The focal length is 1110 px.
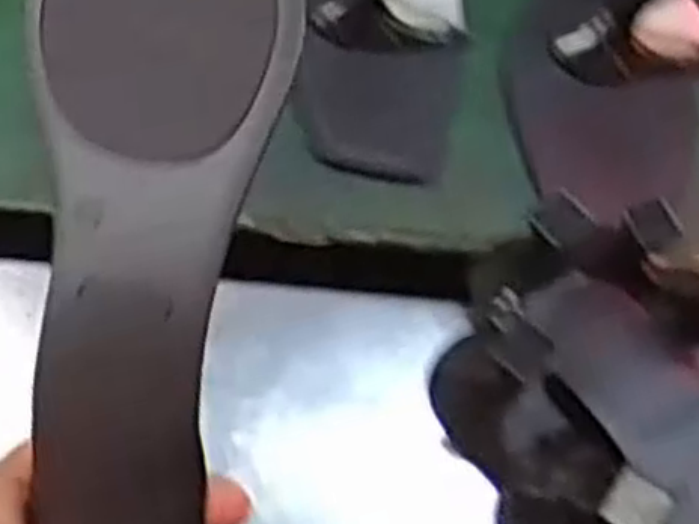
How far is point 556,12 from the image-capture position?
1.855ft

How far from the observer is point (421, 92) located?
539 millimetres

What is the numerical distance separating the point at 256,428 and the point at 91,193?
0.566ft

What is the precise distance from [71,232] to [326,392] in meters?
0.182

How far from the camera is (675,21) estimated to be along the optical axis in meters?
0.564

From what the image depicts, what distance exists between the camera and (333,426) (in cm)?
44.8

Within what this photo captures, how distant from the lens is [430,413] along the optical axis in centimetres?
45.2

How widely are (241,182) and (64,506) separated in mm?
99

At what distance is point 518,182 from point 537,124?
0.114ft

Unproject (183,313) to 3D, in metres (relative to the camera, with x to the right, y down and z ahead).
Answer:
(-0.043, 0.013, 0.283)

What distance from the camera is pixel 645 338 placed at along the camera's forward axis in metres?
0.442

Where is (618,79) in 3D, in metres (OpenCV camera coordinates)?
(0.126, -0.087, 0.546)

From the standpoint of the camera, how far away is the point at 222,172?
0.287m

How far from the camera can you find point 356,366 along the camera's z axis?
458 mm

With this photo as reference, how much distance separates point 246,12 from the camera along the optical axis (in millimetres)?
302

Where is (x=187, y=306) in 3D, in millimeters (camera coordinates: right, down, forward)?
(-42, 11, 283)

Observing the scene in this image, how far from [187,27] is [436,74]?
0.255 metres
